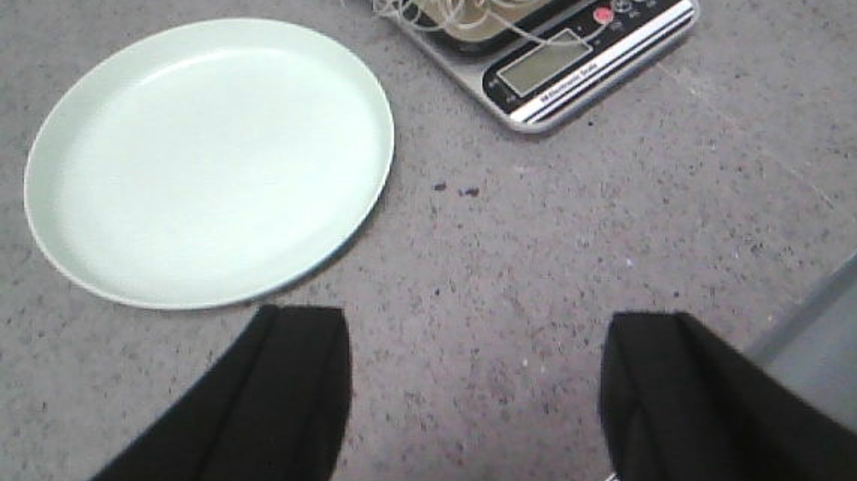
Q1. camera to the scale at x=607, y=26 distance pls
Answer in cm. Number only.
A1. 42.5

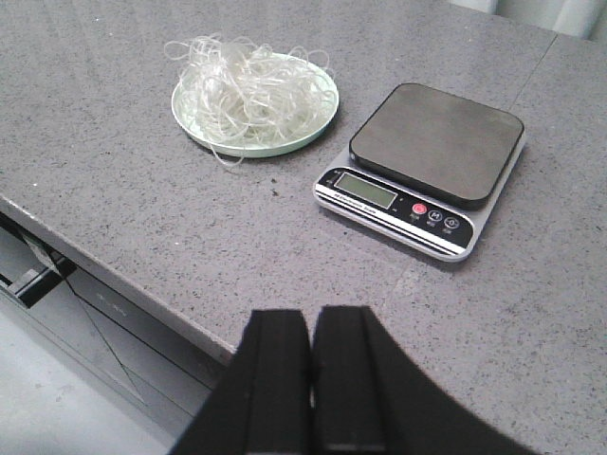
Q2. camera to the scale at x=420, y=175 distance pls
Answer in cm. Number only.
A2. 41.4

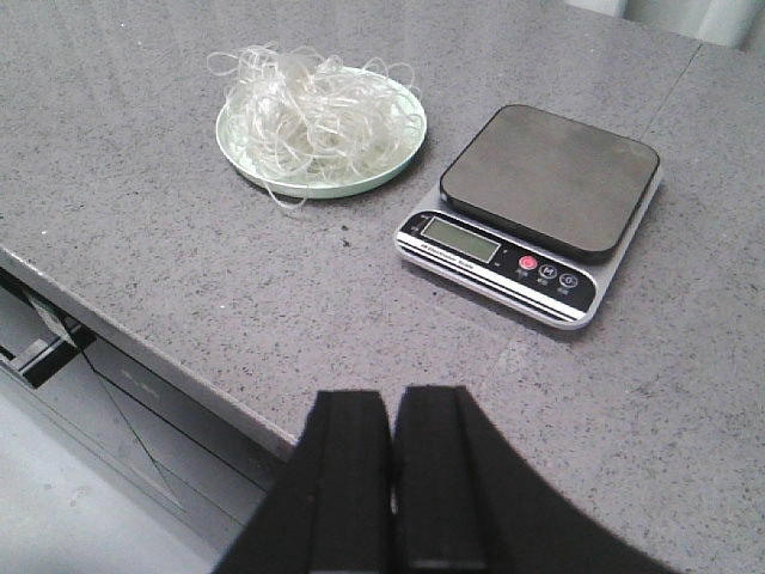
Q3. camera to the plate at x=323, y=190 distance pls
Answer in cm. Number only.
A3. 46.3

